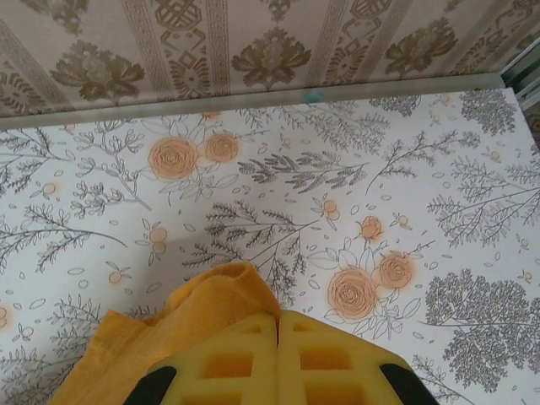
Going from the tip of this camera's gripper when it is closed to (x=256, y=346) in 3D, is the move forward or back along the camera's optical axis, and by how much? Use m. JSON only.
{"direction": "back", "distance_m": 0.022}

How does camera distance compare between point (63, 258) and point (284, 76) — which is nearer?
point (63, 258)

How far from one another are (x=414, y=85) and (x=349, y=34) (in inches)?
4.14

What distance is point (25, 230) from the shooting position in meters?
0.245

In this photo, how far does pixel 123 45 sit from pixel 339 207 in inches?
8.14

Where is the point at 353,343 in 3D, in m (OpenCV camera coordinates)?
(0.018, 0.031, 0.071)

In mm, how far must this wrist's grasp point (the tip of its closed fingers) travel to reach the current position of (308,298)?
165

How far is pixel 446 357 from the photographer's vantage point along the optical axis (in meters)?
0.250

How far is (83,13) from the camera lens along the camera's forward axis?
0.684 ft

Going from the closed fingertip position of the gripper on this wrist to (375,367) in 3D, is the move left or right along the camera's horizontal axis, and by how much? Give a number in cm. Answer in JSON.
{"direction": "right", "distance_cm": 1.8}

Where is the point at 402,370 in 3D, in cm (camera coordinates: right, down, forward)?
(2.4, 3.2, 6.1)

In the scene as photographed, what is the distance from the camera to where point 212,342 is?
0.073m

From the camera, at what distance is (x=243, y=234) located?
26.1 centimetres

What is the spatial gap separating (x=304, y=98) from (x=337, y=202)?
10.9 cm

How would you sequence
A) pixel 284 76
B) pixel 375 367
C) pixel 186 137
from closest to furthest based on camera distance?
pixel 375 367, pixel 186 137, pixel 284 76

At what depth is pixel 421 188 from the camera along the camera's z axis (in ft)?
0.947

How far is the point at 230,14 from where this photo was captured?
9.05 inches

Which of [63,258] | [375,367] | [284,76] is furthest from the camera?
[284,76]

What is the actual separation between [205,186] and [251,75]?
0.360 feet

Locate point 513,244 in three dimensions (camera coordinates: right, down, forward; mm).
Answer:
(209, 36, 282)

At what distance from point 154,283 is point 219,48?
0.187 m

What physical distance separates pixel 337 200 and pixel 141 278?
6.53 inches

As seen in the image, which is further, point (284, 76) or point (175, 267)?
point (284, 76)

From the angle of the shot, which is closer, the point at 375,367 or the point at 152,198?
the point at 375,367

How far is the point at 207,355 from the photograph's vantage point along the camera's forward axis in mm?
70

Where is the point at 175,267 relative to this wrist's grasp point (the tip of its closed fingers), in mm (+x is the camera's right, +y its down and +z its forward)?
(-74, 14, 155)

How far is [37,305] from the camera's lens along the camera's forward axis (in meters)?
0.231
